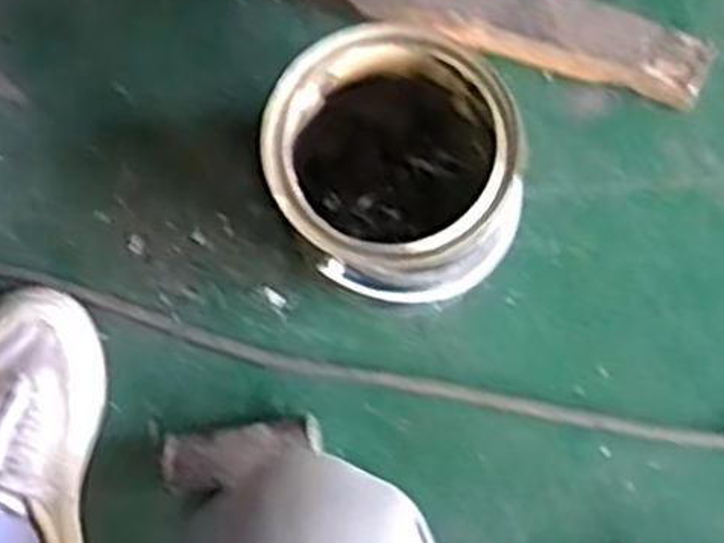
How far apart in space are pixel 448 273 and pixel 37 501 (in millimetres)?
305

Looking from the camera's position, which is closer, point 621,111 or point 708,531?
point 708,531

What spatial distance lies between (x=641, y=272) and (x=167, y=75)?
1.328ft

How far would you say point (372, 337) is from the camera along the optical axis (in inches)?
29.44

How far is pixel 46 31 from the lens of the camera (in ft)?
2.656

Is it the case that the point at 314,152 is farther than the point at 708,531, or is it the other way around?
the point at 314,152

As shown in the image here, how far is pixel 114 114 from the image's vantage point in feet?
2.626

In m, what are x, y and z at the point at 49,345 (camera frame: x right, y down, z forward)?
(-0.223, 0.052, 0.712)

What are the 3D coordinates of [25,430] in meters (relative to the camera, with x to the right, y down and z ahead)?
(-0.225, 0.106, 0.667)

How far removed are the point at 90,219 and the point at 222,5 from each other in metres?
0.202

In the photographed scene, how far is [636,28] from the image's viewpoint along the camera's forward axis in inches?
29.60

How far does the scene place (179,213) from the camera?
30.71 inches

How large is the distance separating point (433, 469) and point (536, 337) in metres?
0.124

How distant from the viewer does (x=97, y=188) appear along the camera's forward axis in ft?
2.596

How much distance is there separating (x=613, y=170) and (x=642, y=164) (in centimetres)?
2.3

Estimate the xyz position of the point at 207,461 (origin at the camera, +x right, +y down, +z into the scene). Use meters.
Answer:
(-0.108, 0.133, 0.696)

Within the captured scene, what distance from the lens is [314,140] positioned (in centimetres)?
78.2

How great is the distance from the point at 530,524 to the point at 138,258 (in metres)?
0.357

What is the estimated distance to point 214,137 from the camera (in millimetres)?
789

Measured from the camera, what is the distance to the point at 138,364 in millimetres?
764
